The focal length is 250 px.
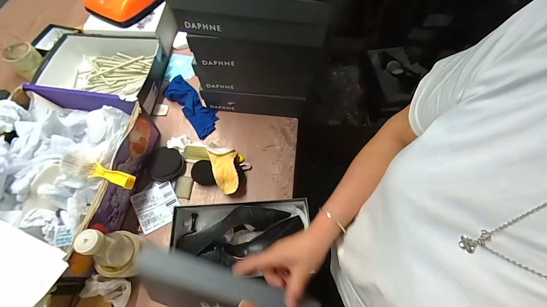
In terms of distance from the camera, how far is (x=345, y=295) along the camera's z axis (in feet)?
1.360

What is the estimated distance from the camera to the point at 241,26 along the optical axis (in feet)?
1.567

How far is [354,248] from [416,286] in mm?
124

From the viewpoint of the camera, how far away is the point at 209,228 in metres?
0.561

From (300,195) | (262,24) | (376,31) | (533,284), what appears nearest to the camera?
(533,284)

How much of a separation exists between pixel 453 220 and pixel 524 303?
0.218 ft

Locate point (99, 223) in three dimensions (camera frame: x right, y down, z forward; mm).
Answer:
(-362, 146, 527)

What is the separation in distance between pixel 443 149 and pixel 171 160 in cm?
61.4

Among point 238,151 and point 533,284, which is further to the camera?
point 238,151

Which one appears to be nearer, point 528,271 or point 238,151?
point 528,271

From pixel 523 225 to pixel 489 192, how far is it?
0.028 meters

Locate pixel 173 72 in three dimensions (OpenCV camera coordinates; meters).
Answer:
(-0.328, -0.267, 0.832)

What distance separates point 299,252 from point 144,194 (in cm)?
44.3

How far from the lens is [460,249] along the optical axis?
0.704 feet

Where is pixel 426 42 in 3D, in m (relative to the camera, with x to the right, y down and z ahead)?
(0.700, -0.510, 1.156)

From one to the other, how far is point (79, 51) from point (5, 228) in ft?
1.966

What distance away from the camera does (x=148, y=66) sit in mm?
811

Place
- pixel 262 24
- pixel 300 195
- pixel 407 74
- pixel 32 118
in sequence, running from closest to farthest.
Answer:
pixel 262 24 < pixel 32 118 < pixel 407 74 < pixel 300 195

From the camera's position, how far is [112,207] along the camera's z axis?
22.01 inches

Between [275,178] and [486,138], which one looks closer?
[486,138]

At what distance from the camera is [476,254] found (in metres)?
0.203

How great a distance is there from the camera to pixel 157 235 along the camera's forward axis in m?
0.609

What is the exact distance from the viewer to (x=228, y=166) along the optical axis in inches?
25.33
